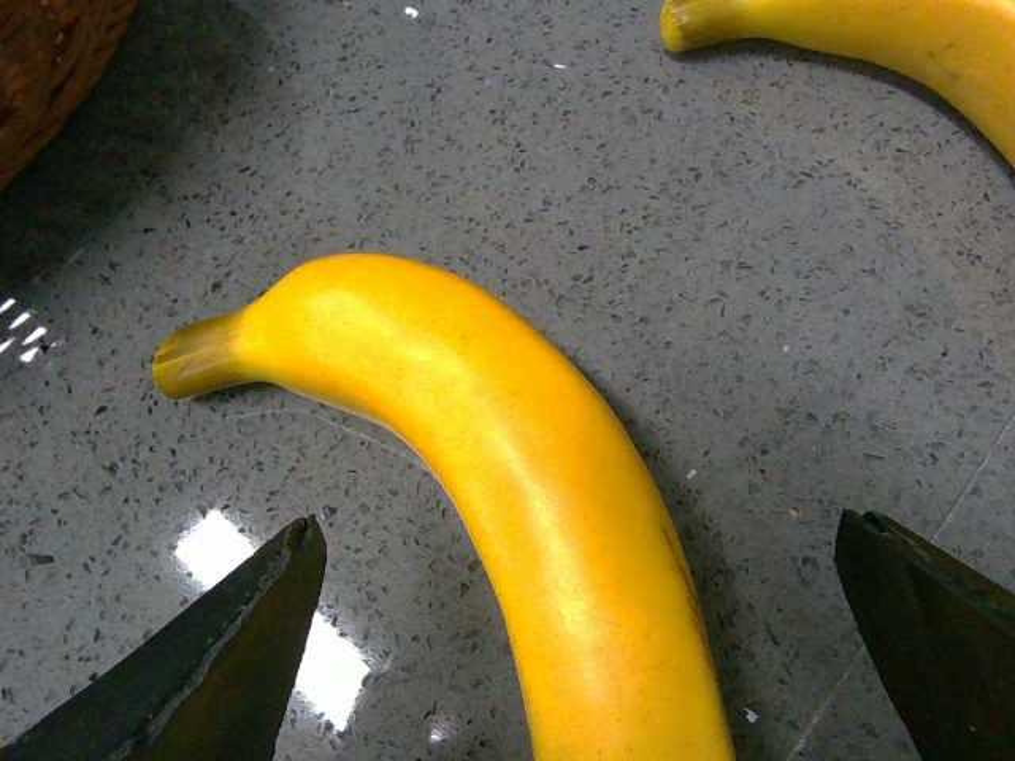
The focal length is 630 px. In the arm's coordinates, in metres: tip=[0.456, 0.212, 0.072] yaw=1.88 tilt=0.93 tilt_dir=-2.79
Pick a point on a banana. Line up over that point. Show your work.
Banana: pixel (389, 340)
Where the gripper would land: (557, 539)
Gap right in the image ≈ -0.032 m
Gap up in the image ≈ 0.039 m
Image right, in the arm's axes = (cos(yaw), sin(yaw)) = (cos(1.88), sin(1.88)) = (-0.304, 0.953)
Image up, in the arm's axes = (-sin(yaw), cos(yaw)) = (-0.953, -0.304)
Move = gap right × image right + gap up × image up = -0.032 × (-0.304, 0.953) + 0.039 × (-0.953, -0.304) = (-0.027, -0.042) m
Target = tip + move = (0.456, 0.212) + (-0.027, -0.042) = (0.429, 0.170) m
Length of the move = √((-0.027)² + (-0.042)²) = 0.050 m
Lined up before moving (within 0.02 m)? 0.050 ≥ 0.02, so no
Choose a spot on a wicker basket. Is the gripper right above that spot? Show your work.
Wicker basket: pixel (57, 43)
Where the gripper would land: (557, 539)
Gap right in the image ≈ -0.127 m
Gap up in the image ≈ 0.128 m
Image right, in the arm's axes = (cos(yaw), sin(yaw)) = (cos(1.88), sin(1.88)) = (-0.304, 0.953)
Image up, in the arm's axes = (-sin(yaw), cos(yaw)) = (-0.953, -0.304)
Move = gap right × image right + gap up × image up = -0.127 × (-0.304, 0.953) + 0.128 × (-0.953, -0.304) = (-0.083, -0.160) m
Target = tip + move = (0.456, 0.212) + (-0.083, -0.160) = (0.373, 0.052) m
Length of the move = √((-0.083)² + (-0.160)²) = 0.180 m
Lined up (within 0.02 m)? 0.180 ≥ 0.02, so no
